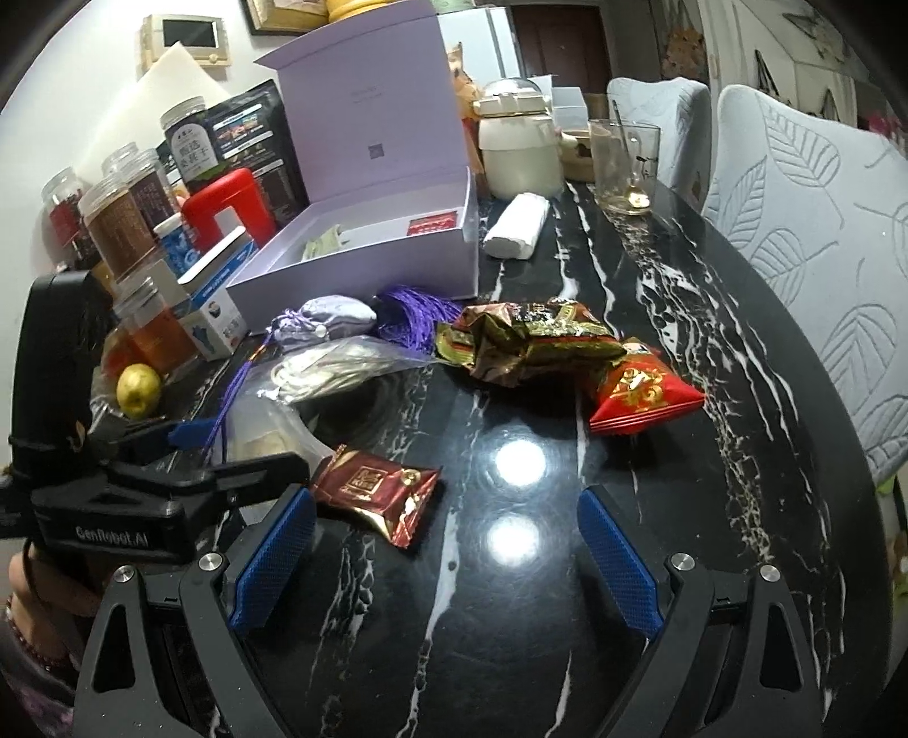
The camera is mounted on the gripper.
(1) dist the red packet at (638,393) to the lilac box at (370,103)?
a. 16.9 inches
b. 24.5 inches
Solution: a
(2) Could you work out the distance between the white jar at (521,160) and the gold wrapper at (505,344)?
a. 6.5 inches
b. 3.6 inches
c. 2.0 inches
d. 11.7 inches
Solution: d
(3) Tell me how wide the gold wrapper at (505,344) is.
a. 2.6 inches
b. 5.0 inches
c. 1.4 inches
Solution: c
(4) Depth to the lilac box, please.
a. 12.4 inches
b. 7.3 inches
c. 4.4 inches
d. 20.8 inches
Solution: a
(5) Which of the two, the white jar or the gold wrapper at (505,344), is further from the camera?
a. the white jar
b. the gold wrapper
Solution: a
(6) Give me the range from the camera to the red packet at (638,393).
a. 5.1 inches
b. 2.6 inches
Solution: a
